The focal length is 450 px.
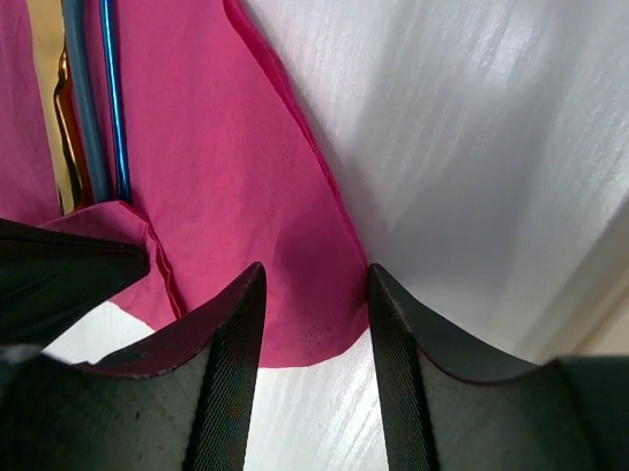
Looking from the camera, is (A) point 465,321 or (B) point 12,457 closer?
(B) point 12,457

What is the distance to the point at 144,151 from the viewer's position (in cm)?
17.8

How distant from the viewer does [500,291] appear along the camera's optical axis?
5.36 inches

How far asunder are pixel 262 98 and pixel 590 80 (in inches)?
3.60

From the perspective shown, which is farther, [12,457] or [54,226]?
[54,226]

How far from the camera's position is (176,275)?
0.200 m

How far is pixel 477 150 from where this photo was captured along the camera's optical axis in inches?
4.83

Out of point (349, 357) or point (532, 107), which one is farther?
point (349, 357)

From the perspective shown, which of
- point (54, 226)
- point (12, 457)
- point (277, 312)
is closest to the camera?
point (12, 457)

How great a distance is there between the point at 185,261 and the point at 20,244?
0.060 metres

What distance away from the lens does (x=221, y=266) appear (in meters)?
0.183

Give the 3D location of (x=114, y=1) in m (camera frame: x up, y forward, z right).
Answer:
(0.082, 0.155, -0.070)

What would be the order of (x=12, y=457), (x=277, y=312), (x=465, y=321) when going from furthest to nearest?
(x=277, y=312)
(x=465, y=321)
(x=12, y=457)

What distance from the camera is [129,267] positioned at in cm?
19.4

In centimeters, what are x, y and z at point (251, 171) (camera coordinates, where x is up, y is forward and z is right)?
(2.2, 15.6, -2.2)

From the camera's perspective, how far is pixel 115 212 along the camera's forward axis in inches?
7.58

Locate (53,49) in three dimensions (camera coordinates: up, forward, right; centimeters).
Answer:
(7.3, 17.4, -10.2)

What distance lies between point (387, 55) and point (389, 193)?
0.133 feet

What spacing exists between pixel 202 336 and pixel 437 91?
0.285 feet

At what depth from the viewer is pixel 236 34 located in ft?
0.455

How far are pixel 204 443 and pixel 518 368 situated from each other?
51 mm

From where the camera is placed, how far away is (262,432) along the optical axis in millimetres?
223
